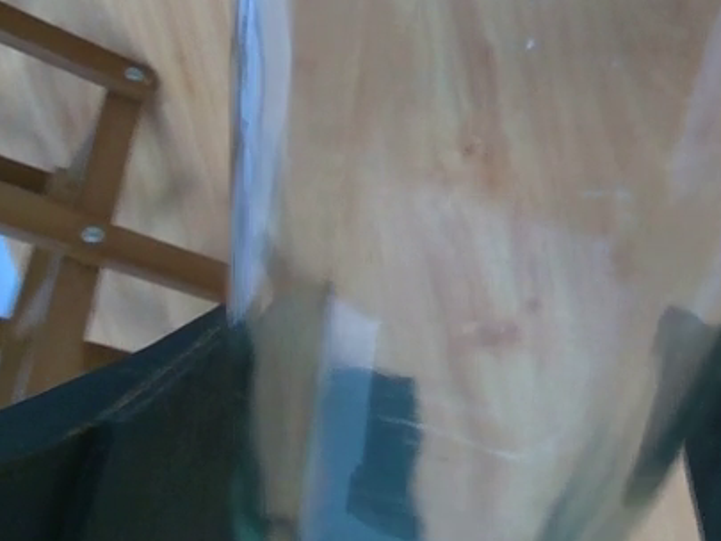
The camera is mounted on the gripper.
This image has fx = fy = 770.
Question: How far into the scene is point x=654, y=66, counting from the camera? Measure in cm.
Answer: 26.2 cm

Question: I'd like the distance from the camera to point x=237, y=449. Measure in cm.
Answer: 12.8 cm

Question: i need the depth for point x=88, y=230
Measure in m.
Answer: 0.372 m

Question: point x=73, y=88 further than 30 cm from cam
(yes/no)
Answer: yes

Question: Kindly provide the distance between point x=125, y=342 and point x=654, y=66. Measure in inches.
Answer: 16.8 in

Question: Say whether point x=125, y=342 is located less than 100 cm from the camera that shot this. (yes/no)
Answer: yes

